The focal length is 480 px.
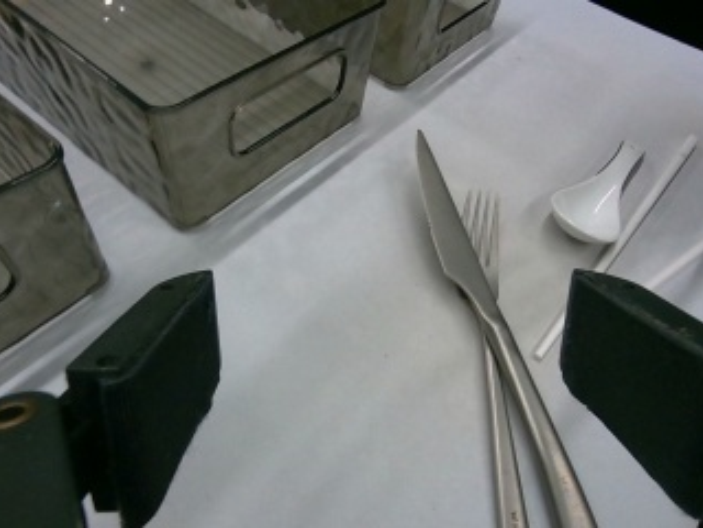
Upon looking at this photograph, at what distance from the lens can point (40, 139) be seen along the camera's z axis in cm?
17.0

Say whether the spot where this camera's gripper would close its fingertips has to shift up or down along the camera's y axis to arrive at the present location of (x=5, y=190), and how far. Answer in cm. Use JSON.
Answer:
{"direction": "up", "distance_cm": 3.2}

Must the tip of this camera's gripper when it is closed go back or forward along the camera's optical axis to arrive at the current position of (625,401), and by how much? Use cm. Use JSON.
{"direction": "back", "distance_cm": 3.2}

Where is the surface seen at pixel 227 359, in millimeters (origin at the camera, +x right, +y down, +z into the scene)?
(-55, 42, 211)

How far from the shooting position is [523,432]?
20.8 centimetres

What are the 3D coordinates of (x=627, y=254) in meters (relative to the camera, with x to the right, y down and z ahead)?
(0.164, -0.006, 0.281)

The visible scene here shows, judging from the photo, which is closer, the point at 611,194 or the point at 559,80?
the point at 611,194

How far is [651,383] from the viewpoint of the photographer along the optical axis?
75 millimetres

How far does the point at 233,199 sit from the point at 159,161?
0.174 ft

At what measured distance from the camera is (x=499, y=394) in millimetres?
213

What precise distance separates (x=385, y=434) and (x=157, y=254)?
0.458ft

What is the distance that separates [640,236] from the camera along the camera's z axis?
29.1 cm

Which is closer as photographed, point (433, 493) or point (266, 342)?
point (433, 493)

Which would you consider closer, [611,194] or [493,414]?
[493,414]

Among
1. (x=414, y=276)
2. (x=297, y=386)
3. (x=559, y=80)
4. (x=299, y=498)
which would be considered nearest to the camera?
(x=299, y=498)

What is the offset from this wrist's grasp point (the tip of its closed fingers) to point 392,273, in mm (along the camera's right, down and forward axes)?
(11, -2, 136)

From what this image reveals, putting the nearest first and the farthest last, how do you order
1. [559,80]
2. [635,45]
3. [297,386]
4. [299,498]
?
[299,498]
[297,386]
[559,80]
[635,45]

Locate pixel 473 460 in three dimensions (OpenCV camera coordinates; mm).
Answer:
(51, 83, 200)

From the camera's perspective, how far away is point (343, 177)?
285 millimetres

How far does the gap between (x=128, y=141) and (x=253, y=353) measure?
112 mm

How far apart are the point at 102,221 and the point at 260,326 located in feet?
0.332

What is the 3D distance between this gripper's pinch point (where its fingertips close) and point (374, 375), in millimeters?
111

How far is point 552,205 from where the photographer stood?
27.2 cm

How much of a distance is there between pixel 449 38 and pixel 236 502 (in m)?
0.333

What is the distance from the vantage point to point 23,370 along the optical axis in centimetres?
19.5

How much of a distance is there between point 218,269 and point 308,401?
80 millimetres

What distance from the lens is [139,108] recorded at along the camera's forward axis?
0.187m
